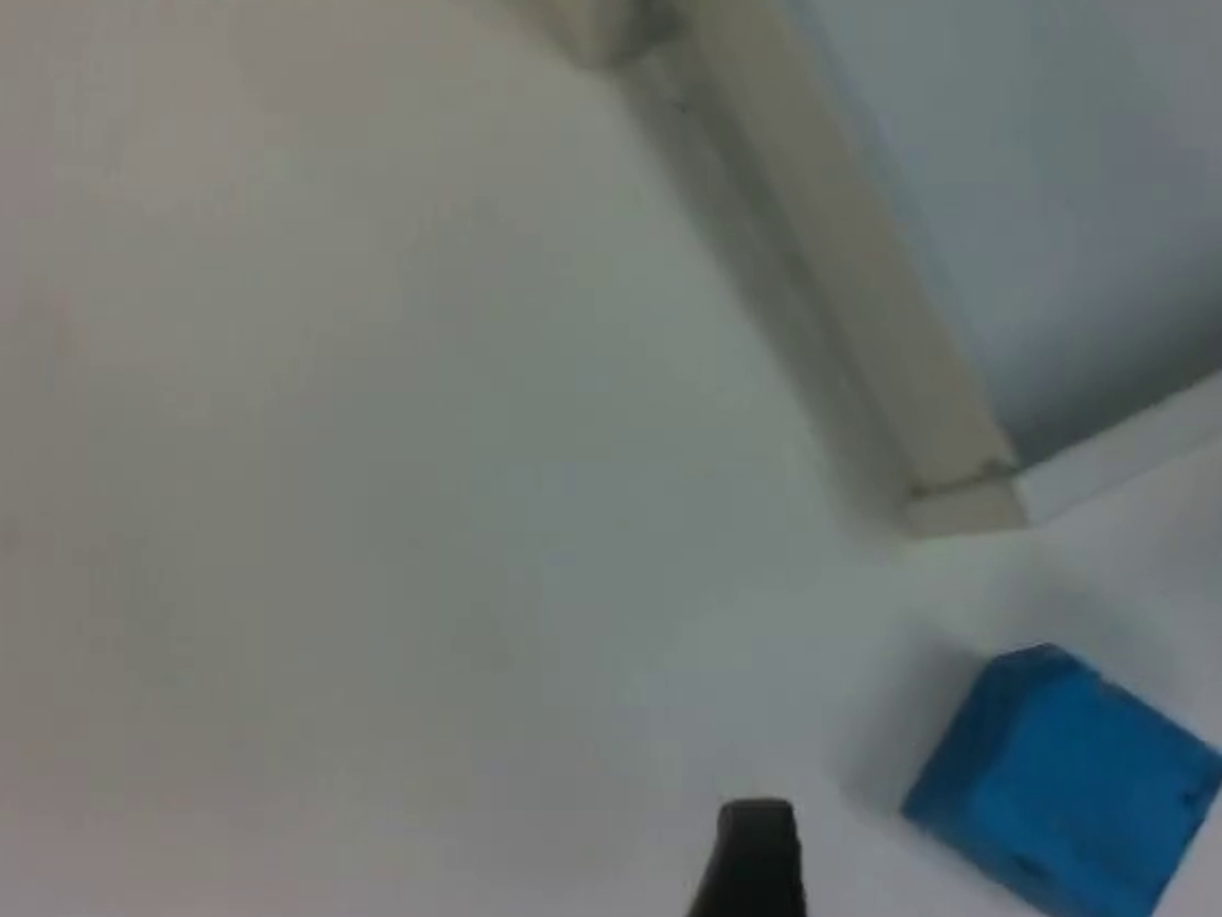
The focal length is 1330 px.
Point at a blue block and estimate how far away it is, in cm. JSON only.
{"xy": [1061, 785], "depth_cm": 30.0}
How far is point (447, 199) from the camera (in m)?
0.37
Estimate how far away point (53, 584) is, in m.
0.34
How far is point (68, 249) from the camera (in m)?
0.36
